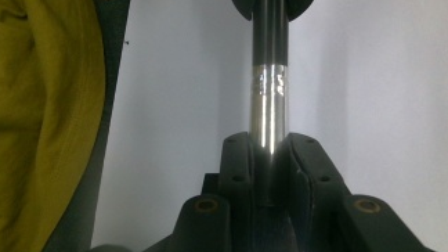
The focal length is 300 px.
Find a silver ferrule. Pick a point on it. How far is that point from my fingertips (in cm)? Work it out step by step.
Where the fingertips would meet: at (265, 162), depth ≈ 11.2 cm
Silver ferrule: at (268, 74), depth ≈ 8.4 cm
Forward = object depth - fingertip depth = 8.4 - 11.2 = -2.8 cm
Right of the fingertips ≈ -0.1 cm
Down from the fingertips ≈ -2.7 cm
Straight-line distance = √(forward² + right² + down²) = √((-2.8)² + (-0.1)² + (-2.7)²) = 3.9 cm
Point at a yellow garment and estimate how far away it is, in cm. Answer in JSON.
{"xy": [26, 50], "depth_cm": 22.5}
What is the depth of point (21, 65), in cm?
21.7
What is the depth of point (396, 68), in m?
0.159
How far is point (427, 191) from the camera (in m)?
0.151
